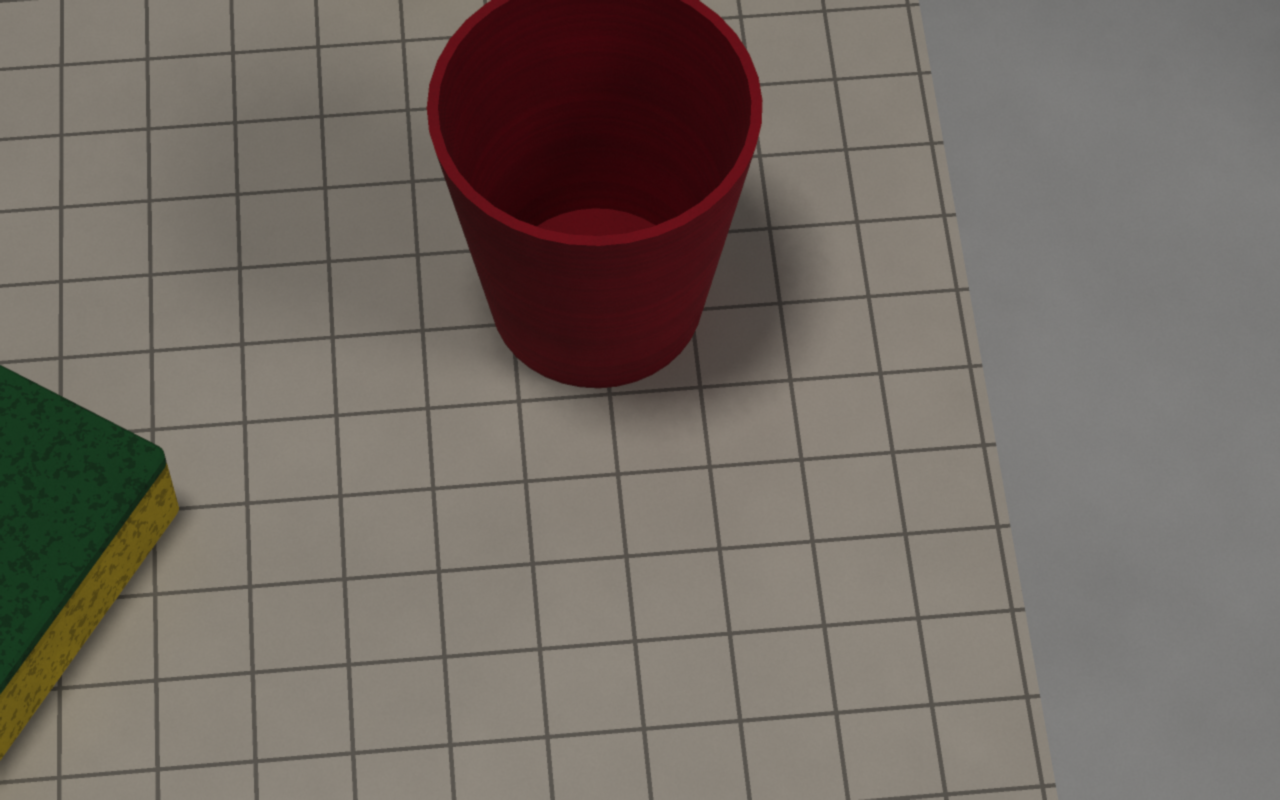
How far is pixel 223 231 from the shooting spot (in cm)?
87.9

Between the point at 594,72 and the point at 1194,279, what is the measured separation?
0.619ft

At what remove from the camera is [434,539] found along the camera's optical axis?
0.829 meters

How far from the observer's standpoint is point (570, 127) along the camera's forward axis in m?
0.850

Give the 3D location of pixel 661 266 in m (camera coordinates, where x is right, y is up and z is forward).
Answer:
(0.006, 0.035, 0.785)

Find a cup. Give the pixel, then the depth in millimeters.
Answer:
(595, 164), 864 millimeters

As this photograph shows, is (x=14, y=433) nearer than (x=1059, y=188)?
Yes

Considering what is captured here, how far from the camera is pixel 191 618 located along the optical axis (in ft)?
2.677

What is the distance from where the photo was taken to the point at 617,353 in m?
0.831

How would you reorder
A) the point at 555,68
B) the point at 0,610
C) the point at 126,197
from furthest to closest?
the point at 126,197
the point at 555,68
the point at 0,610

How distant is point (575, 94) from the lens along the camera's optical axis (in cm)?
84.0

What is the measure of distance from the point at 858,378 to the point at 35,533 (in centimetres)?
23.6

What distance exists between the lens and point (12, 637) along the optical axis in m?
0.776

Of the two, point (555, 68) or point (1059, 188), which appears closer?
point (555, 68)

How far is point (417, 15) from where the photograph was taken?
919mm

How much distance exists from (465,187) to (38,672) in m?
0.172

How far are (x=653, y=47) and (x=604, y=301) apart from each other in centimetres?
7.6

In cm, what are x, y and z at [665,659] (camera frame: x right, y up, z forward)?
(0.7, -7.1, 81.1)
